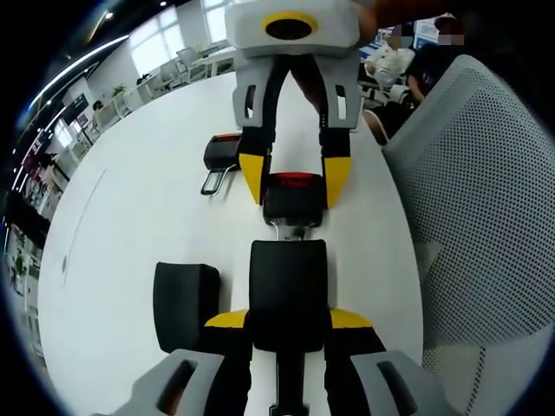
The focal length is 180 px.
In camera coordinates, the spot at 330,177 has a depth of 14.6 cm.
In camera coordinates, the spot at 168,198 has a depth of 19.2 cm.
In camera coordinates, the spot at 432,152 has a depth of 14.1 cm.
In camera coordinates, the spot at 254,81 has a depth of 11.9 cm.
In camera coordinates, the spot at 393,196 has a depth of 17.0 cm.
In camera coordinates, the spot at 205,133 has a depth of 25.0 cm.
